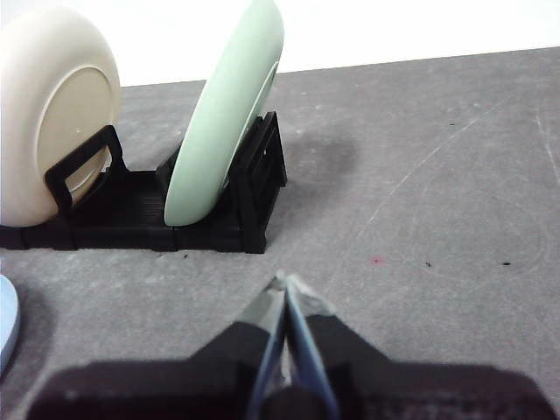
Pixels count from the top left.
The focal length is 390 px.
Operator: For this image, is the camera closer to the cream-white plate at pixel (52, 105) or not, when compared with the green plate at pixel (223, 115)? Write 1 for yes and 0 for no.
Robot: 0
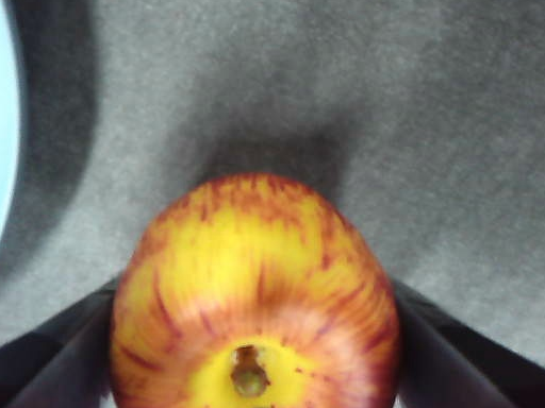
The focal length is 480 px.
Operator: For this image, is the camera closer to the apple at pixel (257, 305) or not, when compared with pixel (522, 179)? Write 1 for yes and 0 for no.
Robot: 1
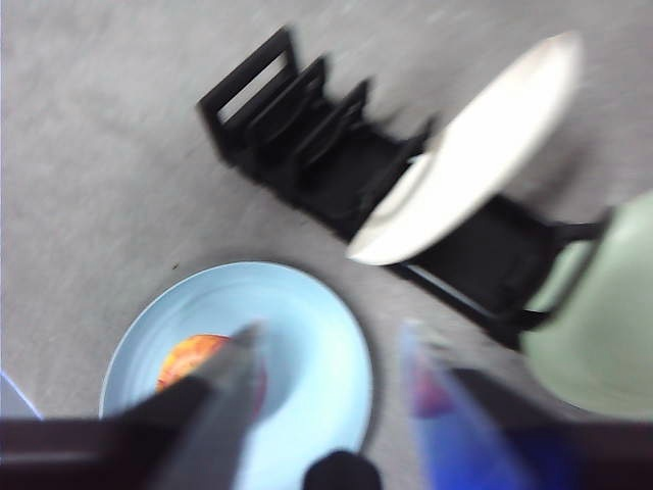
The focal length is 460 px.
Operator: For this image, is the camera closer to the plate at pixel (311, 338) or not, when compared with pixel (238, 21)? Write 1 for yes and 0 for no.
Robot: 1
